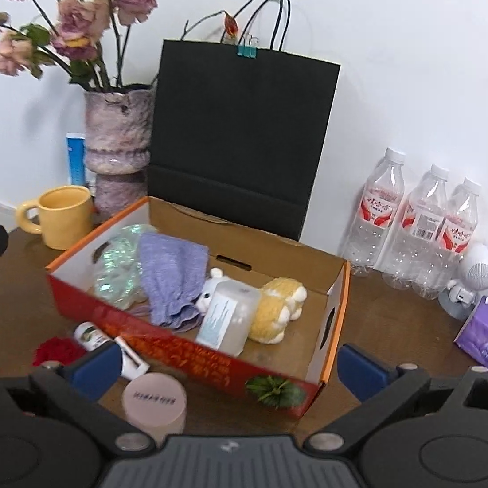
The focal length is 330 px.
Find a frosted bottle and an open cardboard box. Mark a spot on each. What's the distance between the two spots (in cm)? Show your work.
Frosted bottle: pixel (229, 318), depth ≈ 31.5 cm
Open cardboard box: pixel (187, 357), depth ≈ 32.5 cm
Gap across the image ≈ 6.1 cm
Depth gap = 32.5 - 31.5 = 1.0 cm
Total distance = √(gap across the image² + depth gap²) = √(6.1² + 1.0²) = 6.2 cm
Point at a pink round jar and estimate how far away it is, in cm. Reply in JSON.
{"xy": [154, 404], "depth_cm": 26.4}
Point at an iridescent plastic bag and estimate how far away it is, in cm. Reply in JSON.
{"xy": [118, 267], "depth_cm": 41.1}
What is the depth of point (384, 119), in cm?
45.1
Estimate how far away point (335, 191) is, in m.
0.546
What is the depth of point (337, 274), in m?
0.470
